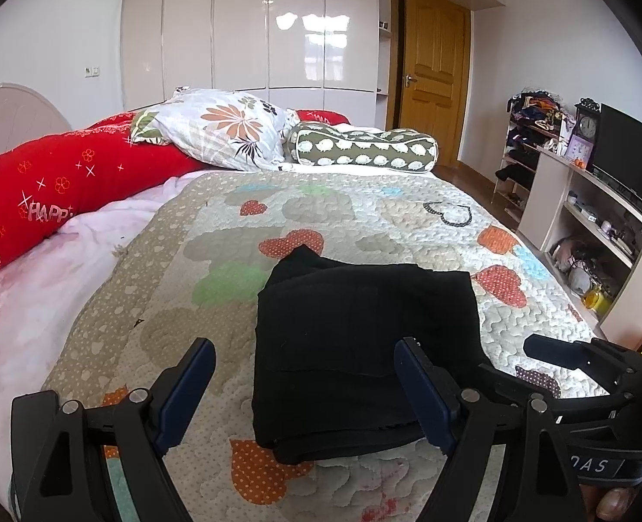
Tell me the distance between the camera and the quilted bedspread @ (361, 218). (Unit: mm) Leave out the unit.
453

